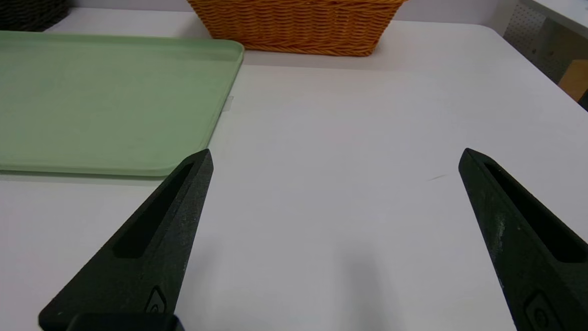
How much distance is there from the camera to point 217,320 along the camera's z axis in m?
0.18

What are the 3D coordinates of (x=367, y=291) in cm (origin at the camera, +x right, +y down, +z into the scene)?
(4.5, 7.7, 19.6)

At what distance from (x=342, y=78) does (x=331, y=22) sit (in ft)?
0.24

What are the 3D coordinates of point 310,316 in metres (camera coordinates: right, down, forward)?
(0.010, 0.087, 0.184)

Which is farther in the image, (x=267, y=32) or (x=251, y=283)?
(x=267, y=32)

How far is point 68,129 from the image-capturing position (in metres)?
0.31

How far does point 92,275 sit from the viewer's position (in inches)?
2.69

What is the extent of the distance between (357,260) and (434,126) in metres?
0.19

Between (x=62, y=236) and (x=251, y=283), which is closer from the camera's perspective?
(x=251, y=283)

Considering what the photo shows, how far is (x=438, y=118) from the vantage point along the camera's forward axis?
339 millimetres

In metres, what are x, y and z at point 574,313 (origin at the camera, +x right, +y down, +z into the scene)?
(0.055, 0.029, 0.060)

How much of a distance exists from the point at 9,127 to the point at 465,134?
1.438 ft

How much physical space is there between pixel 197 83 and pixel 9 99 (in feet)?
0.62

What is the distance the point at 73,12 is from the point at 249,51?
0.36 m

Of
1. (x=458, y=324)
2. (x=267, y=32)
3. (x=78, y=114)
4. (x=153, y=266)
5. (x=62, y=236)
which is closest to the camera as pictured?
(x=153, y=266)

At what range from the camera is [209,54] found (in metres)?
0.44

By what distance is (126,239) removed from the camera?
7.9 cm

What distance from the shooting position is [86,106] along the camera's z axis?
0.34 meters

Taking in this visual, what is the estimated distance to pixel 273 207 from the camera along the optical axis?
0.808ft

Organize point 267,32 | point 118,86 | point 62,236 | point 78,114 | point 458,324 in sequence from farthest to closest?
1. point 267,32
2. point 118,86
3. point 78,114
4. point 62,236
5. point 458,324

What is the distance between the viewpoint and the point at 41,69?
0.40 meters

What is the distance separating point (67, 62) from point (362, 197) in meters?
0.41

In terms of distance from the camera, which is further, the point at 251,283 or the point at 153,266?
the point at 251,283
